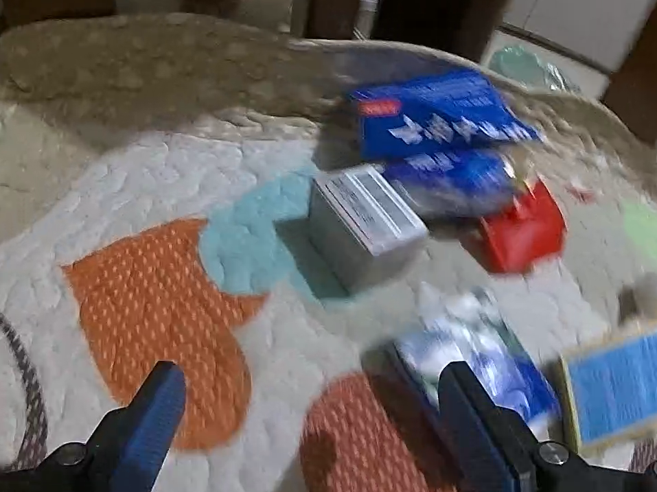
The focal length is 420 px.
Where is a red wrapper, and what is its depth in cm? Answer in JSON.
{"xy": [522, 229], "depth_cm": 21.6}
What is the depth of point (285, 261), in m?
0.209
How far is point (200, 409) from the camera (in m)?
0.167
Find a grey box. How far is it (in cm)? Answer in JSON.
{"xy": [364, 219], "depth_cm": 18.1}
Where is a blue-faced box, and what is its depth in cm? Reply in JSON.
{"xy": [629, 383], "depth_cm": 16.7}
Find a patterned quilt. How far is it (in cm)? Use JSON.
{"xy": [152, 184], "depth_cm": 22.9}
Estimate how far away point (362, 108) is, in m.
0.220
